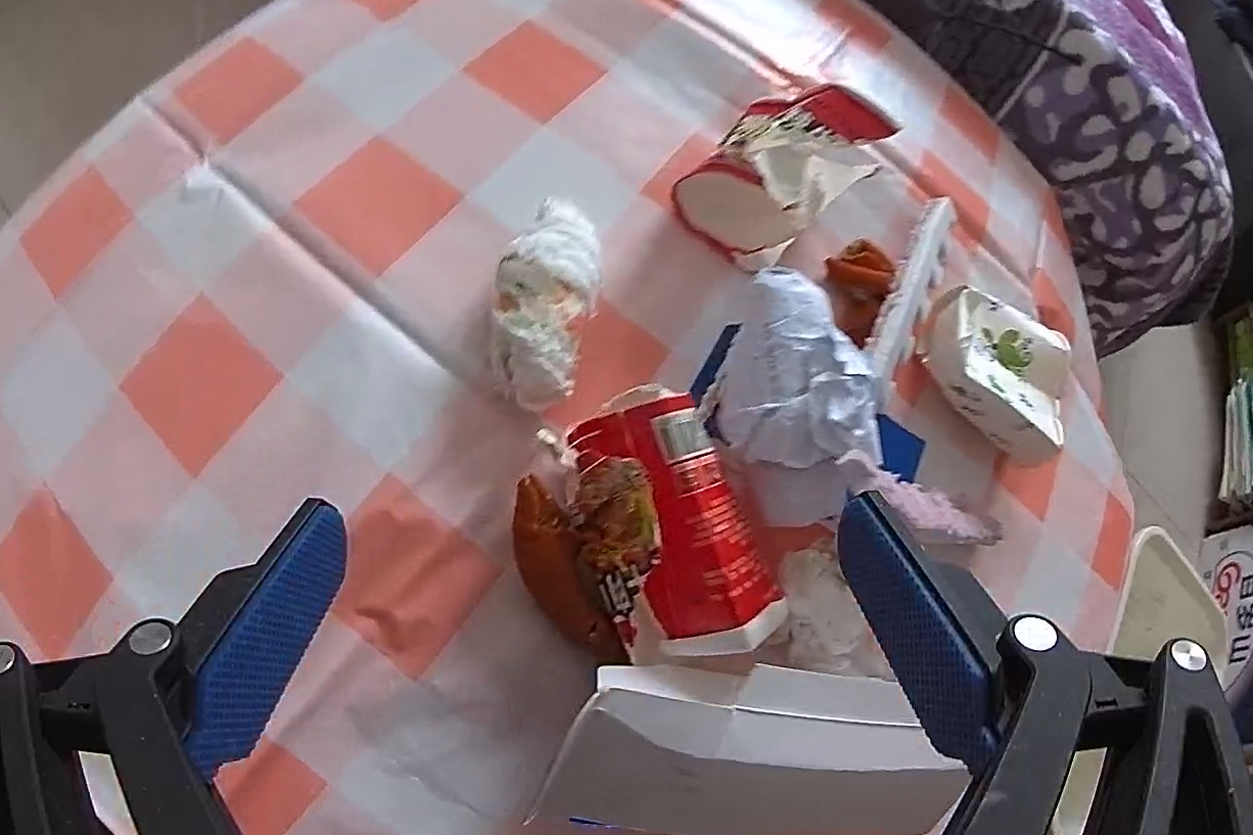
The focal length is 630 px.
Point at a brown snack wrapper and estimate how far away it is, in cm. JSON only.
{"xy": [570, 556], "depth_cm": 19.9}
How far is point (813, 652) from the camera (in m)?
0.21
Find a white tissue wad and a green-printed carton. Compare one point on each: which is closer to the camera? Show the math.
White tissue wad: pixel (540, 311), depth ≈ 22.8 cm
Green-printed carton: pixel (1005, 372), depth ≈ 26.3 cm
Comparison: 22.8 < 26.3
Closer to the camera: white tissue wad
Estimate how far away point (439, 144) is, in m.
0.28
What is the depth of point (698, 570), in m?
0.19
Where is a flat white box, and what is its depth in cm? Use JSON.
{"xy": [749, 755], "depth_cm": 13.9}
